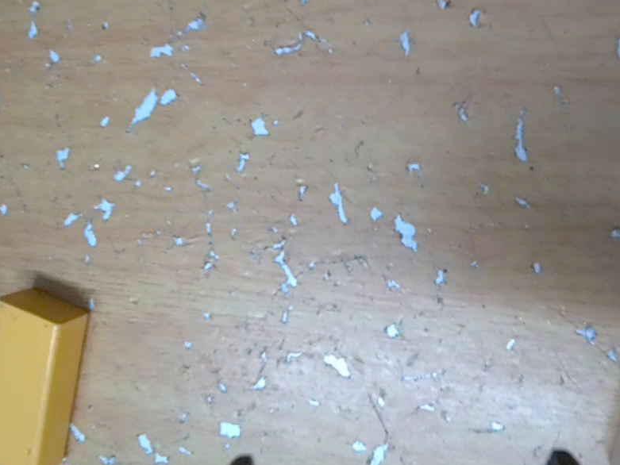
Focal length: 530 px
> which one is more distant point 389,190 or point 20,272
point 20,272
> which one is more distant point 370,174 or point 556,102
point 370,174
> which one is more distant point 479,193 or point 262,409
point 262,409
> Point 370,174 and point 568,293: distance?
7.1 centimeters
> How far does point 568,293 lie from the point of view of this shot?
15.5 centimeters
